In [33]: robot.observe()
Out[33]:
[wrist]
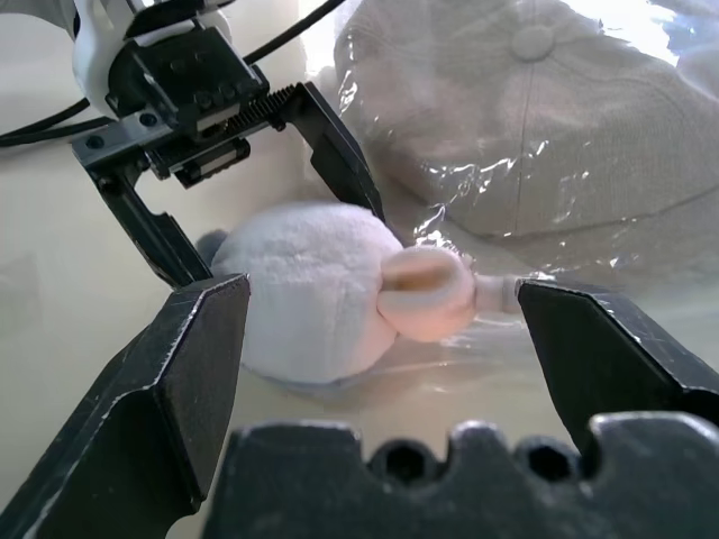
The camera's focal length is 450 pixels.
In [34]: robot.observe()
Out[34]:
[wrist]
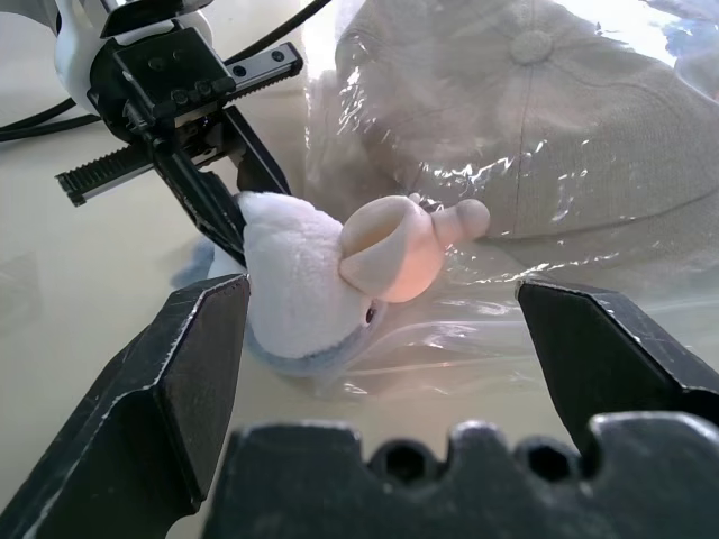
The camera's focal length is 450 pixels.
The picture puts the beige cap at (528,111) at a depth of 21 cm.
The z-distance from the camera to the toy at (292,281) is 15 cm.
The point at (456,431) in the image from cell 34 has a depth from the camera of 6 cm.
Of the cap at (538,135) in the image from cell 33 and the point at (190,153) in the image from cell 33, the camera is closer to the point at (190,153) in the image from cell 33.
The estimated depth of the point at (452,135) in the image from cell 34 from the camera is 22 cm.
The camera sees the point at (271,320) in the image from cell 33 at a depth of 15 cm.
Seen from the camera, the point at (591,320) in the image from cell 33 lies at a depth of 7 cm.
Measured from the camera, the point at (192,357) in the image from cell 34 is 7 cm away.
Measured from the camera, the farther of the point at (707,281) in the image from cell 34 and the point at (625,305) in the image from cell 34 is the point at (707,281) in the image from cell 34.
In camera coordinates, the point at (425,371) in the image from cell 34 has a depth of 17 cm.
